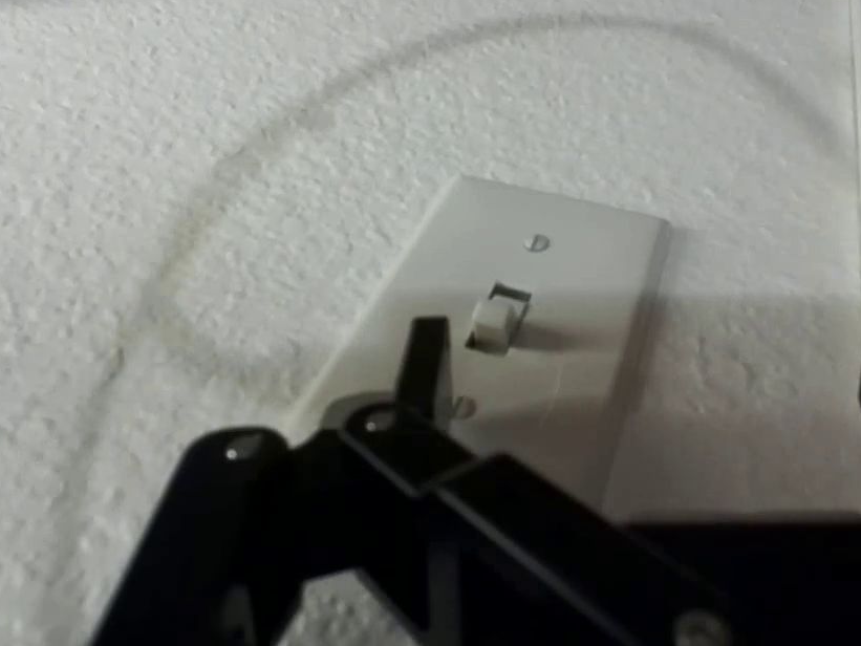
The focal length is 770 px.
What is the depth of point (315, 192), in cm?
23.6
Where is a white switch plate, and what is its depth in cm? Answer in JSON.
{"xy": [592, 254], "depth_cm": 21.2}
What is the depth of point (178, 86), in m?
0.281
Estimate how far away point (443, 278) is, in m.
0.202
